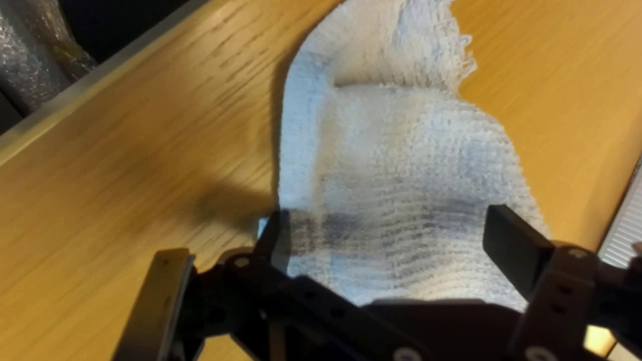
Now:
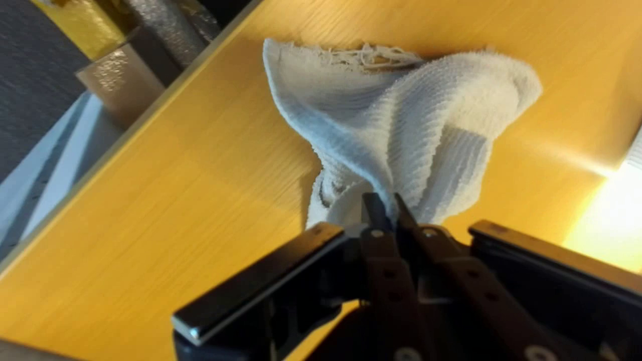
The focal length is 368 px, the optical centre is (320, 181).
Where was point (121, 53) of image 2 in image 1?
out of view
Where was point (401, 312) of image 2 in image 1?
on the gripper
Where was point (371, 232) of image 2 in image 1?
on the gripper
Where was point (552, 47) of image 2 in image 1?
[543, 158]
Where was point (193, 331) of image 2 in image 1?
on the gripper
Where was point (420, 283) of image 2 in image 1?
on the gripper
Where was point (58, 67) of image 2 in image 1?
out of view
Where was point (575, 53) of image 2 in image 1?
[561, 165]
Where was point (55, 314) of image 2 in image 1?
out of view
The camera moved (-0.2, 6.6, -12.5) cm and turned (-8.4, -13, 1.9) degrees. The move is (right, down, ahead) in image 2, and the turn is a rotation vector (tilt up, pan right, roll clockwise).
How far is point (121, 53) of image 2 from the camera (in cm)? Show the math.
In image 1: out of view, so can't triangulate
Depth ~ 51.9 cm
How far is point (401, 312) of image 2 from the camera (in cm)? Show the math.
In image 1: it moves with the camera, so can't triangulate
Depth ~ 8.2 cm
